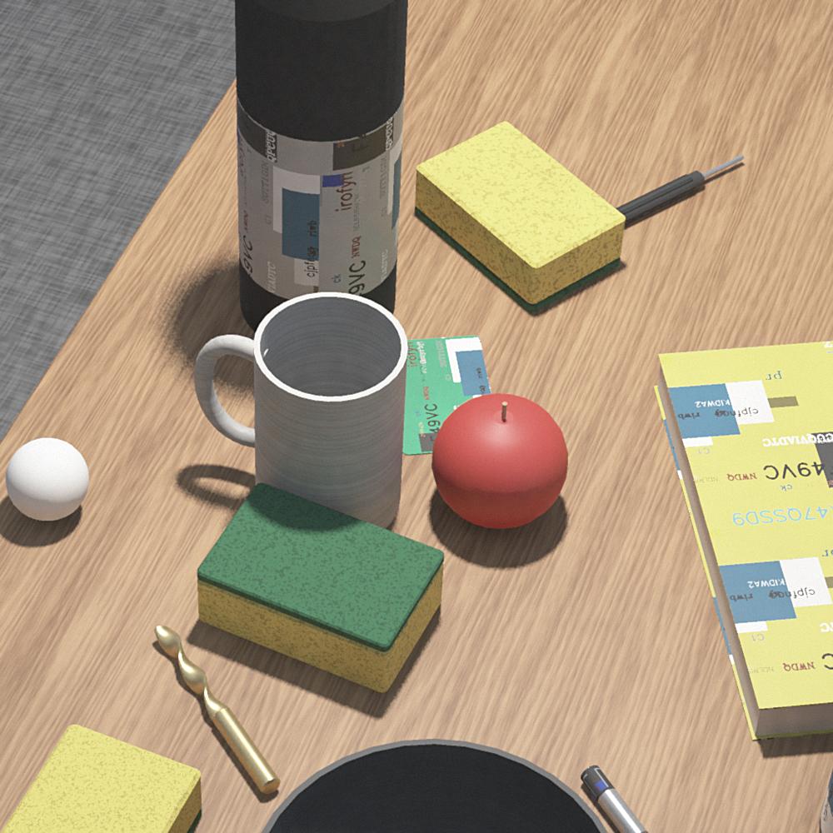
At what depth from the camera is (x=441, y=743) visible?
1209 millimetres

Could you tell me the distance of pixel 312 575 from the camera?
4.282ft

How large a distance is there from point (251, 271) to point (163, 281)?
7.8 cm

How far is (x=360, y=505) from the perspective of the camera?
1349 mm

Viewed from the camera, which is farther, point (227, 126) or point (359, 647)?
point (227, 126)

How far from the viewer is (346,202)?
54.58 inches

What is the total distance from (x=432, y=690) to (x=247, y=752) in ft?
0.333

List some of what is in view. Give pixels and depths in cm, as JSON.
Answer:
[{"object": "sponge", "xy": [519, 216], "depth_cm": 149.3}, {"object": "mug", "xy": [318, 431], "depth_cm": 130.4}]

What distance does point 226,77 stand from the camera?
272.4 cm

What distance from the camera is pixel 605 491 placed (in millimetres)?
1403

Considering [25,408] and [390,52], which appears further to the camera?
[25,408]

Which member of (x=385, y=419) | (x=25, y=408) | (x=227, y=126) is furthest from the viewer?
(x=227, y=126)

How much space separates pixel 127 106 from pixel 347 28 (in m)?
1.414

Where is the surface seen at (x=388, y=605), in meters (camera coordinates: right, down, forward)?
(-0.014, 0.092, 1.294)

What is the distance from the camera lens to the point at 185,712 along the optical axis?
50.90 inches

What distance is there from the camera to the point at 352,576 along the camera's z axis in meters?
1.306

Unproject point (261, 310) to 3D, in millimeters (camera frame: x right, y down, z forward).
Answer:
(-85, -58, 1456)

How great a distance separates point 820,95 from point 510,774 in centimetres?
59.7
